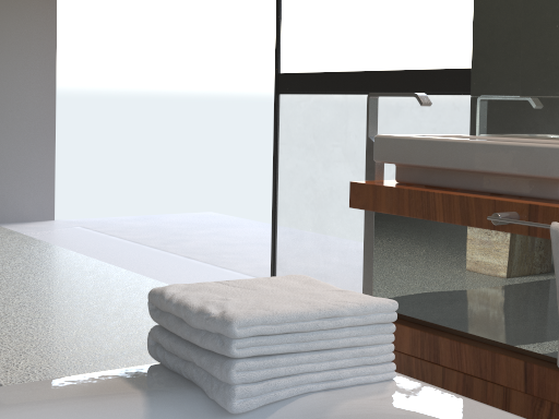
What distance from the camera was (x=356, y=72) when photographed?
151 inches

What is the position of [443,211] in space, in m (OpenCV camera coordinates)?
(0.46, 0.00, 2.70)

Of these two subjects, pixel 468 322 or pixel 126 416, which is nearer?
pixel 126 416

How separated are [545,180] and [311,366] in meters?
1.26

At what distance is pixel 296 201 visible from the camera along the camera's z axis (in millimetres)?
6835

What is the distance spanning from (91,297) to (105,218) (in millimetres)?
3155

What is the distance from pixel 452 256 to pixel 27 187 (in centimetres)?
531

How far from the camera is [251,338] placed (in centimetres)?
143

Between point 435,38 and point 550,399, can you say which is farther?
point 435,38

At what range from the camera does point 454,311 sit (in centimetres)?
275

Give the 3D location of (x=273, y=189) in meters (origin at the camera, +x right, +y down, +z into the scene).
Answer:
(-0.03, -0.09, 4.34)

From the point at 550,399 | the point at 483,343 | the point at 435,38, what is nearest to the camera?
the point at 550,399

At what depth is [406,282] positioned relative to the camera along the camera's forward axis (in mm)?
2909

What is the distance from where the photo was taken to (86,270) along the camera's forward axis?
5423 millimetres

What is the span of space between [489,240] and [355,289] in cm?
653

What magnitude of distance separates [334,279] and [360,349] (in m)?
8.05

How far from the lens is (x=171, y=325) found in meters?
1.57

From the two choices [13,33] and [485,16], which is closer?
[485,16]

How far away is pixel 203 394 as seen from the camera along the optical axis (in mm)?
1492

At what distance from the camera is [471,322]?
2702 mm

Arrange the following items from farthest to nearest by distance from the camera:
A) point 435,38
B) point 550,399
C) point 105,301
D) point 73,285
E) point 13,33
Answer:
point 13,33
point 435,38
point 73,285
point 105,301
point 550,399

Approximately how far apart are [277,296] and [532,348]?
45.5 inches

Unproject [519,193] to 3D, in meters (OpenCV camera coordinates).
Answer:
(0.64, -0.04, 2.61)
